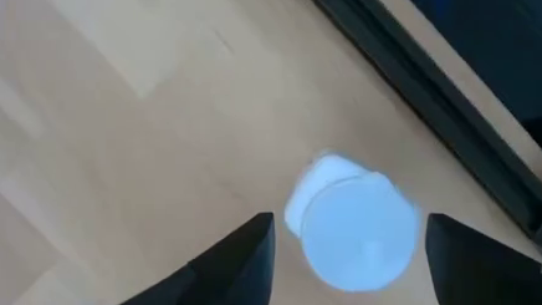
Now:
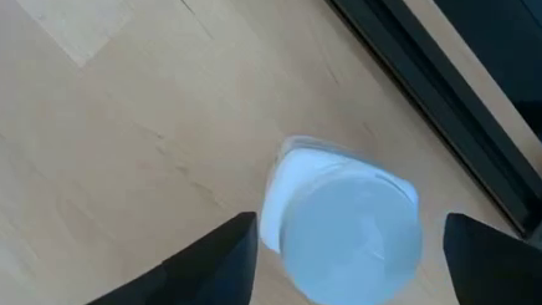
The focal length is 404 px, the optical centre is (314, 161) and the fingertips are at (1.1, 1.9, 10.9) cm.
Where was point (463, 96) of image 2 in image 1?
[466, 112]
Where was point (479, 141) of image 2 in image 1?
[483, 151]
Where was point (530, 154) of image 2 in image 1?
[532, 163]
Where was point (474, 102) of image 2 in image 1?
[476, 117]
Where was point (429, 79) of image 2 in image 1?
[435, 98]
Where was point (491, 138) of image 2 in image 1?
[494, 149]
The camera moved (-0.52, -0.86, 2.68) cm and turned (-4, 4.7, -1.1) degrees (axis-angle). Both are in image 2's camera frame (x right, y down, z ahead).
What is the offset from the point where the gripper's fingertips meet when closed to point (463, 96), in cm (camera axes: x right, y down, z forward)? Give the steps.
Same point in image 1: (466, 112)
Lens distortion: small
Without the rotation = (466, 112) rotated by (4, -4.7, 1.1) degrees = (432, 87)
Shift in x = 432 - 463 = -31 px
Pixels from centre = 432 - 314 = 118 px
Depth = (focal length × move right - pixels from centre × move ahead) / shift = (404 × (-0.52) - 118 × 2.68) / (-31) = (-210.08 - 316.24) / (-31) = -526.32 / (-31) = 17.0 cm
Right of the camera = (x - centre x) × depth / focal length = (463 - 314) × 17.0 / 404 = 6.3 cm
Down from the camera = (y - centre y) × depth / focal length = (96 - 161) × 17.0 / 404 = -2.7 cm
From the fingertips = (right, down, depth) - fingertips = (6.3, -2.7, 17.0) - (1.1, 1.9, 10.9) = (5.2, -4.6, 6.1) cm
Between the fingers? no
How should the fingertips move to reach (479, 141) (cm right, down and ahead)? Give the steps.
Same point in image 1: (483, 151)
Lens distortion: small
Without the rotation = (483, 151) rotated by (4, -4.7, 1.1) degrees = (446, 126)
Shift in x = 446 - 479 = -33 px
Pixels from centre = 446 - 314 = 132 px
Depth = (focal length × move right - pixels from centre × move ahead) / shift = (404 × (-0.52) - 132 × 2.68) / (-33) = (-210.08 - 353.76) / (-33) = -563.84 / (-33) = 17.1 cm
Right of the camera = (x - centre x) × depth / focal length = (479 - 314) × 17.1 / 404 = 7.0 cm
Down from the camera = (y - centre y) × depth / focal length = (141 - 161) × 17.1 / 404 = -0.8 cm
From the fingertips = (right, down, depth) - fingertips = (7.0, -0.8, 17.1) - (1.1, 1.9, 10.9) = (5.9, -2.7, 6.2) cm
Between the fingers? no
